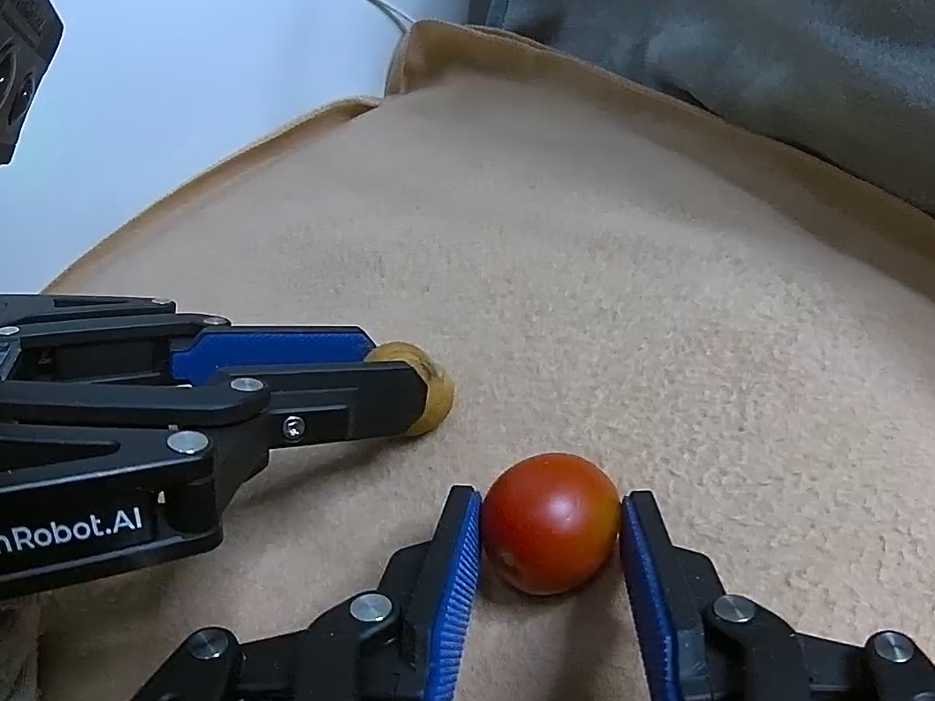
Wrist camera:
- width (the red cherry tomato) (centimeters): 3.1
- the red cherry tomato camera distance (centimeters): 10.9
